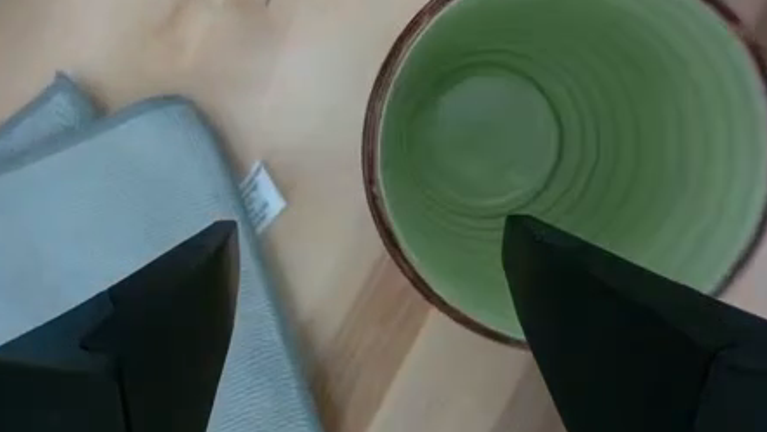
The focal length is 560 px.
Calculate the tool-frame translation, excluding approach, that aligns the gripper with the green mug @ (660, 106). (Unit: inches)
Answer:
right: 3.1, then up: 0.6
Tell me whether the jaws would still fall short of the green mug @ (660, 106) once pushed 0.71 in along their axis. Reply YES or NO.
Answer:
YES
